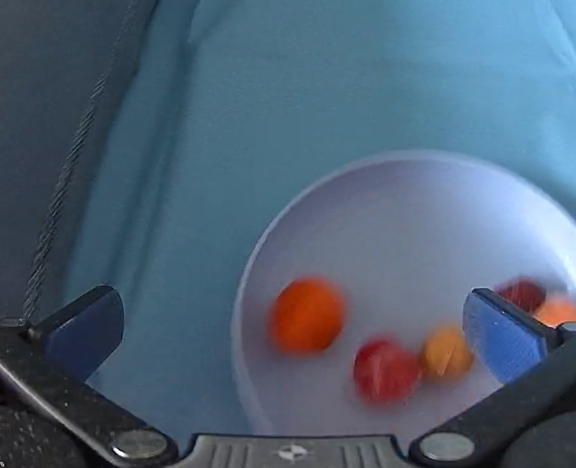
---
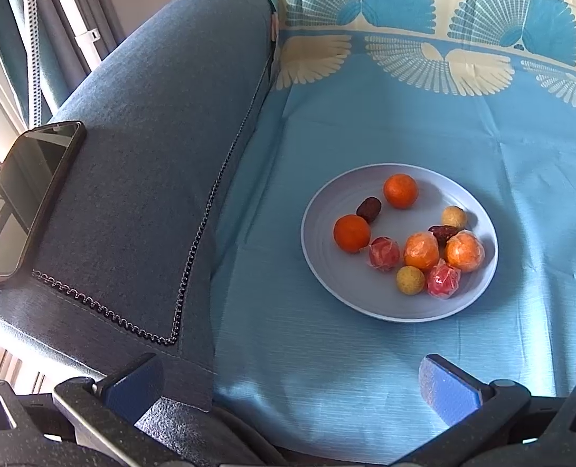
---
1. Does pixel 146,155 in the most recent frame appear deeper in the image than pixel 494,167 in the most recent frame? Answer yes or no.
No
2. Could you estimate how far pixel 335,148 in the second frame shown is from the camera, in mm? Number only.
481
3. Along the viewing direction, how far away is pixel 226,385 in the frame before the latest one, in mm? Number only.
235
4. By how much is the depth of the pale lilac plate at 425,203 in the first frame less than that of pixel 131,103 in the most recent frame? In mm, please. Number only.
58
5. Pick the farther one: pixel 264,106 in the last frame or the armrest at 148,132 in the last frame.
pixel 264,106 in the last frame
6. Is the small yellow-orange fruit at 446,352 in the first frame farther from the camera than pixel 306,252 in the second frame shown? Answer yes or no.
No
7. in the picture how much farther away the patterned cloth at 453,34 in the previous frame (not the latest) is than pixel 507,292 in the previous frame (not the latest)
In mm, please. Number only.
114
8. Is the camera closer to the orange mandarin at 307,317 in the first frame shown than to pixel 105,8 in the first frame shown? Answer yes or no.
Yes
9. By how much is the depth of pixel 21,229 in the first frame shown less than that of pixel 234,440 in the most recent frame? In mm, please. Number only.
52
